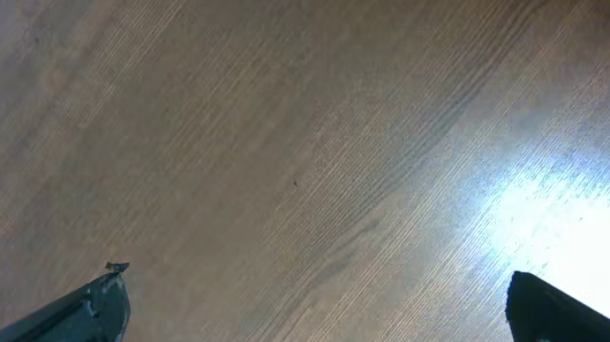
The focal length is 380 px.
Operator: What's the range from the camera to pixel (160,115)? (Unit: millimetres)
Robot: 354 mm.
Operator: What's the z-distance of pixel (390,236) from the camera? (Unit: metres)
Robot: 0.354 m.
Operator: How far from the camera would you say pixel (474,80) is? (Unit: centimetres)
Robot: 35.1 cm.
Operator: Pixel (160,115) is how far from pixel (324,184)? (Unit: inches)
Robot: 6.6 in.
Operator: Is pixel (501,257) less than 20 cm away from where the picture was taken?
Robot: Nope.
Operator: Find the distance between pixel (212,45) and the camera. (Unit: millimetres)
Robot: 353 mm.
